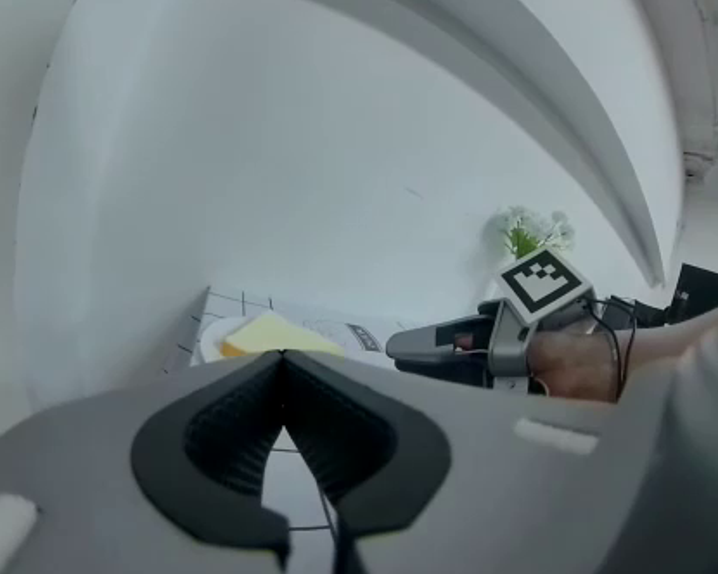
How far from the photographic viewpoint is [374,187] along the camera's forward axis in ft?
1.623

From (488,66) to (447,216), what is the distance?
1.339 feet

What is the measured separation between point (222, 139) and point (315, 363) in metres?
0.414

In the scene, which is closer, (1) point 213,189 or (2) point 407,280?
(1) point 213,189

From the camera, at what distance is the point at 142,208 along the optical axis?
324 mm

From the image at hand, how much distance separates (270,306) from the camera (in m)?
0.452

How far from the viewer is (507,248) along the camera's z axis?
26.89 inches

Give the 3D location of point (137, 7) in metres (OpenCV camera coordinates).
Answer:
(-0.297, -0.399, 0.146)

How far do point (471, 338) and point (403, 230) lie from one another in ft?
1.177

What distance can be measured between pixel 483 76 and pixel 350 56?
0.367 meters

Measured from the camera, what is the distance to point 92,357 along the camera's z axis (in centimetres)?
37.3

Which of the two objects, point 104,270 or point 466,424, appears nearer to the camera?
point 466,424

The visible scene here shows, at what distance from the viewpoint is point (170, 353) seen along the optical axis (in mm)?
445

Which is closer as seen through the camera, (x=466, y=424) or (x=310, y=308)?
(x=466, y=424)

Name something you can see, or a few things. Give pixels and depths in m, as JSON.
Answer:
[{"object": "plate", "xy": [206, 344], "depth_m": 0.267}, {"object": "bread", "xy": [269, 336], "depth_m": 0.321}]

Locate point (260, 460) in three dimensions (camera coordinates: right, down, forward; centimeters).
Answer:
(-3.5, 7.3, 9.6)

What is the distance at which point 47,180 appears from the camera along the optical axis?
147mm

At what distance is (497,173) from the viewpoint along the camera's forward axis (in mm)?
631
